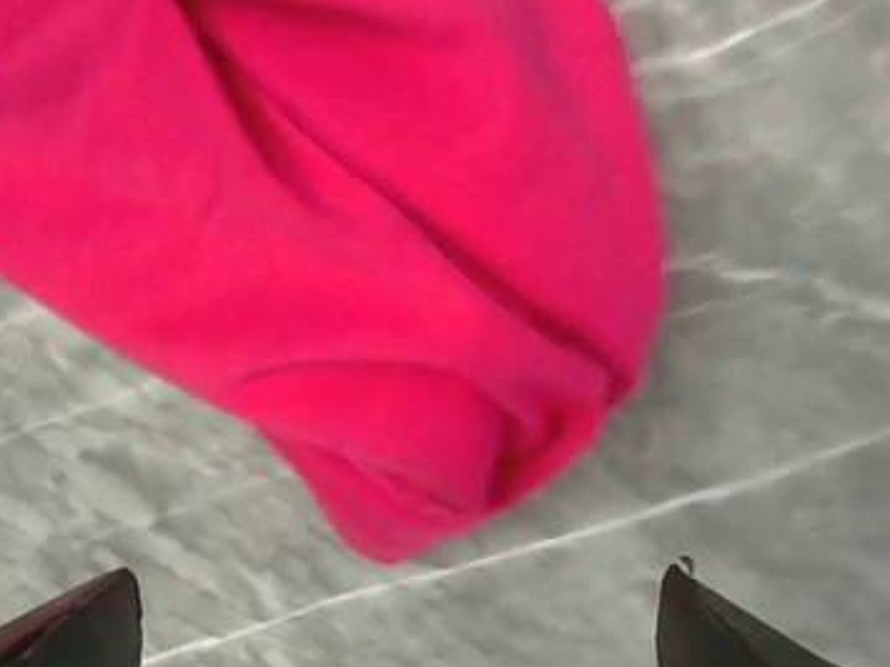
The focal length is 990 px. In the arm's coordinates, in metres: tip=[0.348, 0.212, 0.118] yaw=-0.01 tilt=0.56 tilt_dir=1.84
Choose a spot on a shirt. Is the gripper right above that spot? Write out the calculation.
Shirt: pixel (259, 179)
Spot straight below the gripper: (461, 453)
Gap right in the image ~ -0.047 m
Gap up in the image ~ 0.057 m
Image right, in the arm's axes = (cos(yaw), sin(yaw)) = (cos(-0.01), sin(-0.01)) = (1.000, -0.010)
Image up, in the arm's axes = (-sin(yaw), cos(yaw)) = (0.010, 1.000)
Move = gap right * image right + gap up * image up = -0.047 * (1.000, -0.010) + 0.057 * (0.010, 1.000) = (-0.046, 0.057) m
Target = tip + move = (0.348, 0.212) + (-0.046, 0.057) = (0.302, 0.269) m
Length of the move = sqrt((-0.046)**2 + 0.057**2) = 0.073 m
Lined up (within 0.02 m)? 0.073 >= 0.02, so no
